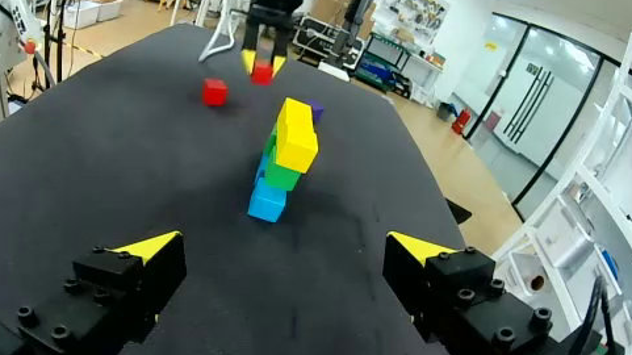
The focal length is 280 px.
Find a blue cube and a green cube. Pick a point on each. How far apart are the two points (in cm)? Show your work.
Blue cube: pixel (267, 201), depth ~ 26.1 cm
Green cube: pixel (281, 178), depth ~ 26.8 cm
Gap in the image plane ~ 2.6 cm
Depth gap = 26.8 - 26.1 = 0.7 cm
Distance = sqrt(gap in the image plane**2 + depth gap**2) = sqrt(2.6**2 + 0.7**2) = 2.7 cm
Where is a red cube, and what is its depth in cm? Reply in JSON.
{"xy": [214, 90], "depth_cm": 40.7}
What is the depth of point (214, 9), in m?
3.629
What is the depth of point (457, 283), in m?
0.056
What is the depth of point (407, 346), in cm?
19.5
